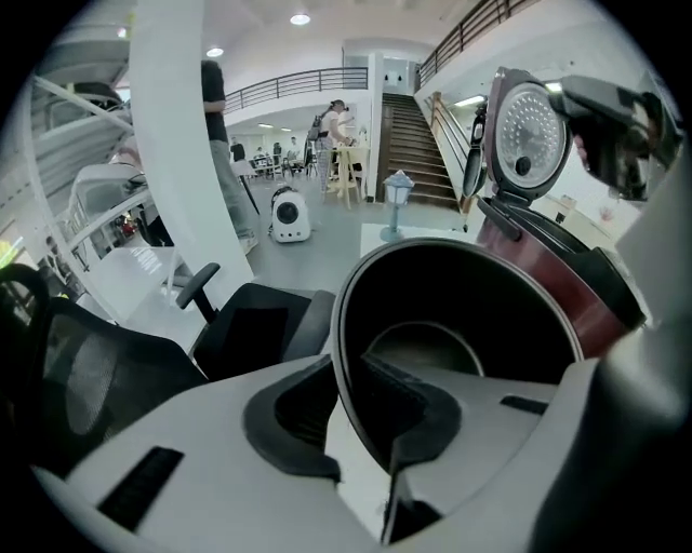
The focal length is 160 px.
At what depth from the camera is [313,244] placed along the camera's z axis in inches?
59.14

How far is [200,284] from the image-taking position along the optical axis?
50.1 cm

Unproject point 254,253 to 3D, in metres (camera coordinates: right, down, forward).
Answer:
(-0.864, -0.202, 1.413)

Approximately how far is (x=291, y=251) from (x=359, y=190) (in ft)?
5.101

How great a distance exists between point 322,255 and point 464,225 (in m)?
1.803

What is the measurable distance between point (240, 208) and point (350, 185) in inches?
59.67

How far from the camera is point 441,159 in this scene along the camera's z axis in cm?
247.5

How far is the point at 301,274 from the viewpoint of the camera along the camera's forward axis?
1220 mm

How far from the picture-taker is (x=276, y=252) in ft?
4.676

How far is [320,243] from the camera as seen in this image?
4.958ft

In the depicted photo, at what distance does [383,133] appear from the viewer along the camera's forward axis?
163.1cm

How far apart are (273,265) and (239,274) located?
0.427 m

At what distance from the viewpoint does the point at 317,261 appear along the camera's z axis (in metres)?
1.327

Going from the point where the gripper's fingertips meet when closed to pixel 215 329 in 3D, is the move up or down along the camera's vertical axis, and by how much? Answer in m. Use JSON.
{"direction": "down", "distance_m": 0.197}

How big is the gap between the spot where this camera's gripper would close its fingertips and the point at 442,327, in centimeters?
10.4

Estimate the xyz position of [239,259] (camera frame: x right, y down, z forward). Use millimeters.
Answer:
(-633, -89, 865)

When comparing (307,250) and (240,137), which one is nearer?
(307,250)

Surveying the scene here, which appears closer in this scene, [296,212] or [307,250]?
[296,212]

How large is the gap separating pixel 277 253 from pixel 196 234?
0.847 meters

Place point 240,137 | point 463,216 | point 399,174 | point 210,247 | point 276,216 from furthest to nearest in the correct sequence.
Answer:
point 240,137 → point 463,216 → point 276,216 → point 210,247 → point 399,174

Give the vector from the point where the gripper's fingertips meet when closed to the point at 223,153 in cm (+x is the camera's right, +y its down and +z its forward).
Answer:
(-82.0, -85.3, 66.3)

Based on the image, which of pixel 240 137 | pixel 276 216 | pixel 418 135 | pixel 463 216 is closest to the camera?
pixel 276 216

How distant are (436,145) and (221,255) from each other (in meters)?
4.026

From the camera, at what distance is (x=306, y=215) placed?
51.03 inches

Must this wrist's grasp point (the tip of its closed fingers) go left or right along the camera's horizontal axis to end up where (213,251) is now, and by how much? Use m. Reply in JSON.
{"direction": "left", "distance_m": 0.669}

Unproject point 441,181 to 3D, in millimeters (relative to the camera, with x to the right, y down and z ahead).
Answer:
(1641, -1602, 2354)

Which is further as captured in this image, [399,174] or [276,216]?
[276,216]
